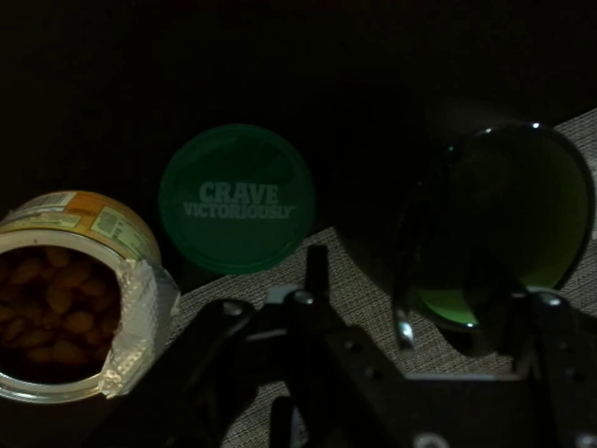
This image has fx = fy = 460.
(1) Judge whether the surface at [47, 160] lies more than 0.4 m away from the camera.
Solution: No.
